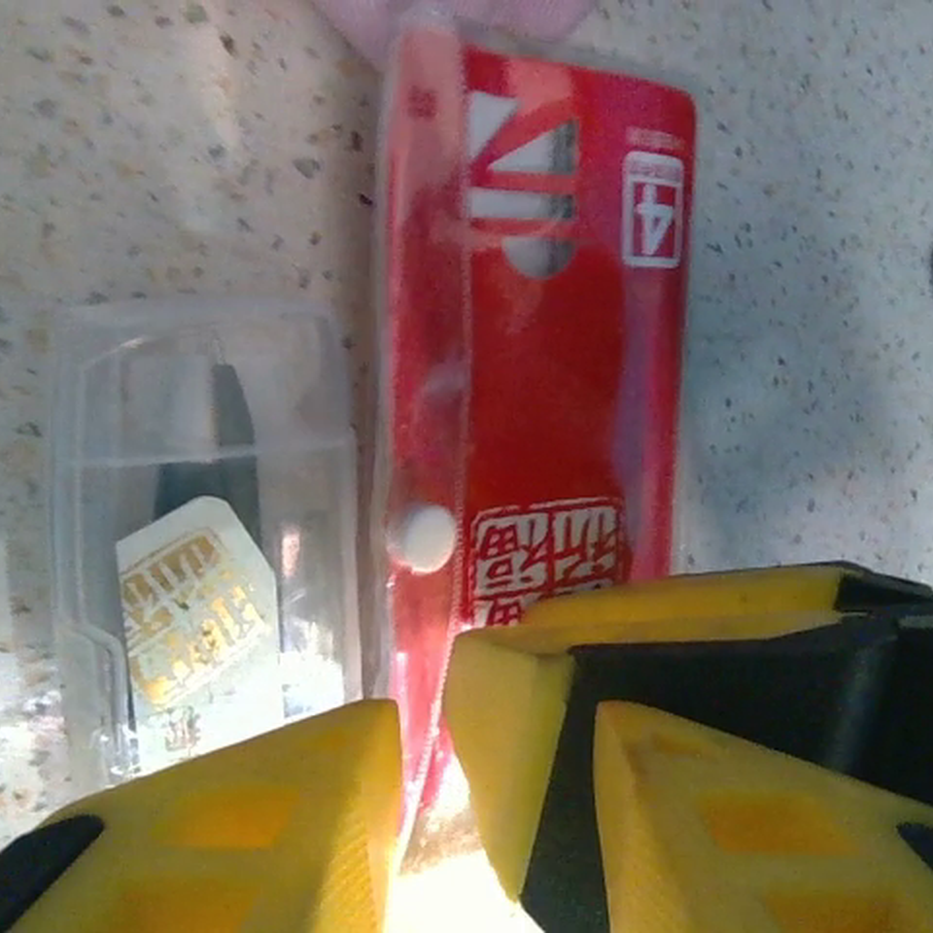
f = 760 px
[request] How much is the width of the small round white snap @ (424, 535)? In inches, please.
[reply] 0.5in
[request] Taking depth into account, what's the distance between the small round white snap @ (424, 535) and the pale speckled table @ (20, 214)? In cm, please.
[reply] 8.1cm
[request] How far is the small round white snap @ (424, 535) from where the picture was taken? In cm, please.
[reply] 14.0cm
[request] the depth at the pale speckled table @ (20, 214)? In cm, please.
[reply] 10.8cm
